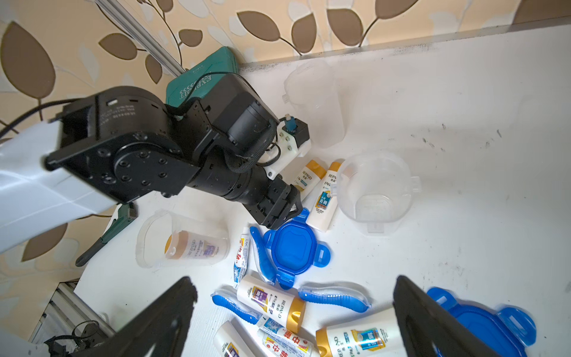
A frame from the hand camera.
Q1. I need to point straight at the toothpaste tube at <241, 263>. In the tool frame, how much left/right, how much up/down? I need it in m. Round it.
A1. Left by 0.10 m, then down by 0.23 m.

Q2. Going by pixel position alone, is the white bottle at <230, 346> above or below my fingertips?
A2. Below.

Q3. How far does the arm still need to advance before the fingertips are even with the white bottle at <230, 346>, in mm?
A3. 110 mm.

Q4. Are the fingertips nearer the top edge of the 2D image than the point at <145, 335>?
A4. Yes.

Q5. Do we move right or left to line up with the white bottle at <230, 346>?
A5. Left.

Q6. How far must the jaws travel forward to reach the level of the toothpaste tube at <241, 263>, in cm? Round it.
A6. 21 cm.

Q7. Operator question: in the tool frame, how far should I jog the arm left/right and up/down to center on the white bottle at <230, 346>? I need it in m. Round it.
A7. Left by 0.10 m, then down by 0.29 m.

